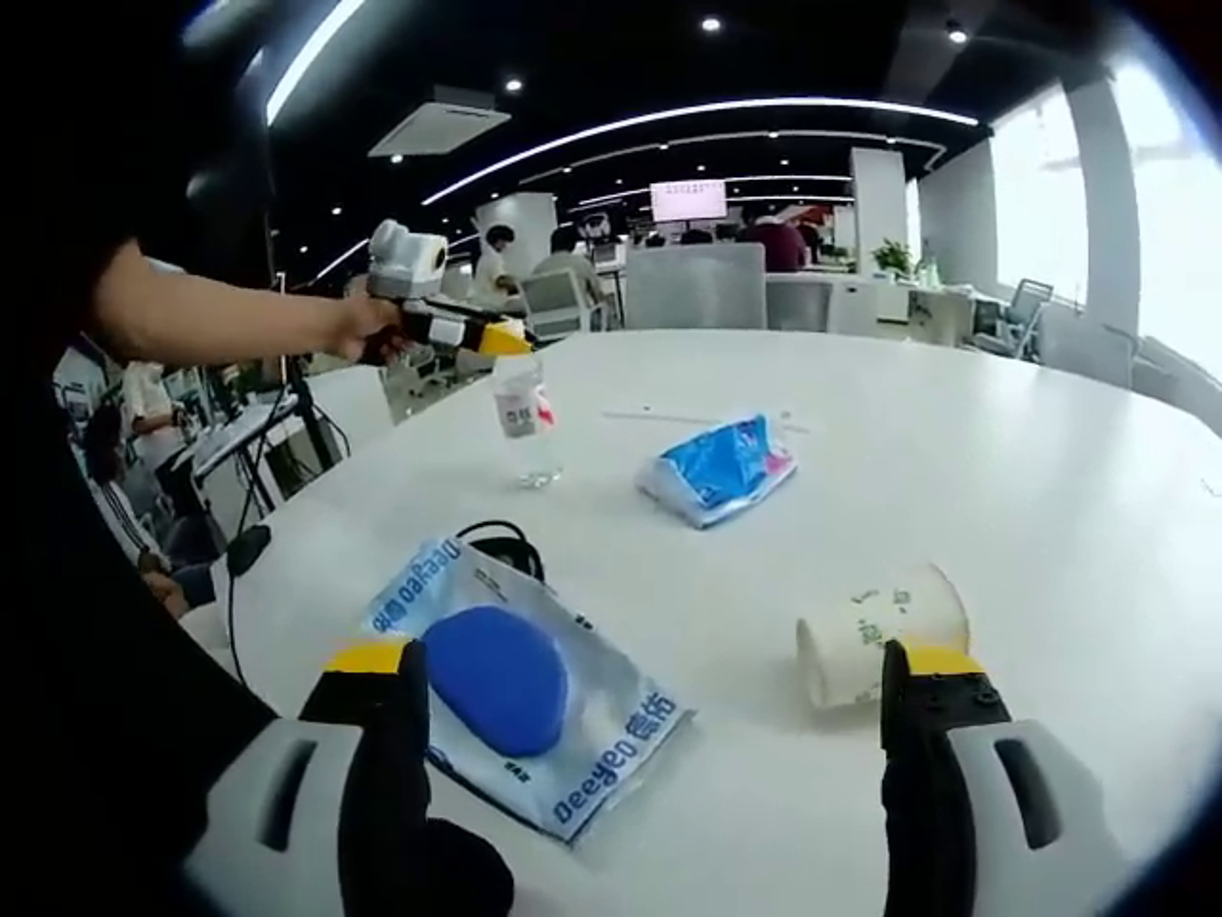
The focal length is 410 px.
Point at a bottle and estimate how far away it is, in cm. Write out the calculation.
Pixel: (527, 421)
Edge pixels: (503, 426), (553, 413)
Apparent span = √((553 − 503)² + (426 − 413)²) = 52 px
Real span ≈ 5.6 cm
Depth = focal length × real span ÷ apparent span = 410 × 5.6 ÷ 52 = 44.2 cm
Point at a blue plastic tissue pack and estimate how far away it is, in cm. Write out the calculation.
Pixel: (718, 472)
Edge pixels: (698, 436), (737, 513)
Apparent span = √((737 − 698)² + (513 − 436)²) = 86 px
Real span ≈ 8.4 cm
Depth = focal length × real span ÷ apparent span = 410 × 8.4 ÷ 86 = 40.0 cm
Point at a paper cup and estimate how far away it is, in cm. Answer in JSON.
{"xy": [919, 606], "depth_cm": 16.4}
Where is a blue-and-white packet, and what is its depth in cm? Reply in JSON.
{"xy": [621, 715], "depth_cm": 19.6}
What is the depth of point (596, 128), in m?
3.096
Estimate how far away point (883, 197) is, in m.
3.514
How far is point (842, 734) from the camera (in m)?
0.169
